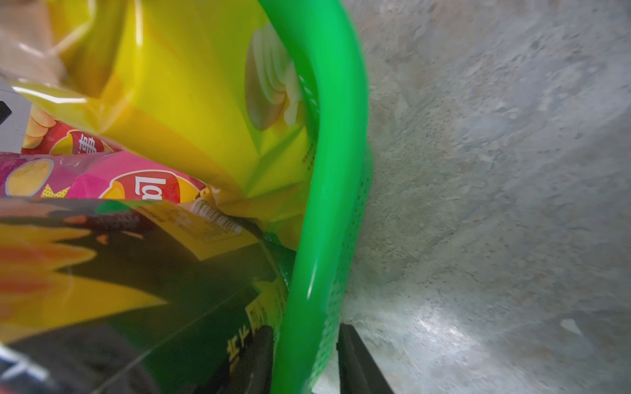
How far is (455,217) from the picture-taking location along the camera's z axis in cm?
12.4

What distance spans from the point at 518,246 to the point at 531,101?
64mm

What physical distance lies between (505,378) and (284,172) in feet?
0.479

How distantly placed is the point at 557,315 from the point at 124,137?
0.596 ft

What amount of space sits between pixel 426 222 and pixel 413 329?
0.064m

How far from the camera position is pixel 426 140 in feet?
0.436

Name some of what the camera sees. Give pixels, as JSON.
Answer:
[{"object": "green wall", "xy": [328, 170]}]

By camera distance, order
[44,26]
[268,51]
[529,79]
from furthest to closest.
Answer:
[529,79]
[268,51]
[44,26]

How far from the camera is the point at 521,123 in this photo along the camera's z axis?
0.349 feet

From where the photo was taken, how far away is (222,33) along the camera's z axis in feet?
0.215

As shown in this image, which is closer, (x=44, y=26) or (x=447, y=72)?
(x=44, y=26)

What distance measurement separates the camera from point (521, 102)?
4.18 inches

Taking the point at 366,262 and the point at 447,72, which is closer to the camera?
the point at 447,72

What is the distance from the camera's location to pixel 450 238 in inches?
4.96

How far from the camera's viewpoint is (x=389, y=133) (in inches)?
5.81

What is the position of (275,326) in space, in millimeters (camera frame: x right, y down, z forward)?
(-14, 49, 99)

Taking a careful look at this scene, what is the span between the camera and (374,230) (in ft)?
0.511

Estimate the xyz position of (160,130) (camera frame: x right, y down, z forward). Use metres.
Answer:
(-0.043, -0.022, 0.065)
